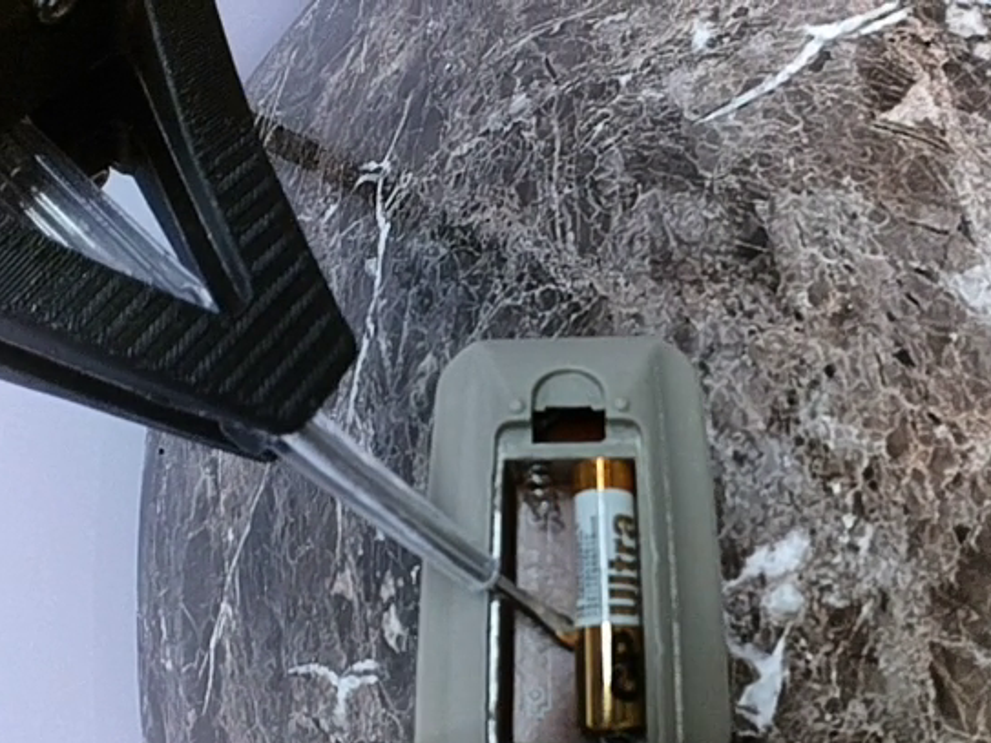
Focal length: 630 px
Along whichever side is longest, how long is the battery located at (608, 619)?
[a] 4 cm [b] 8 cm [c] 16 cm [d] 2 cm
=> [a]
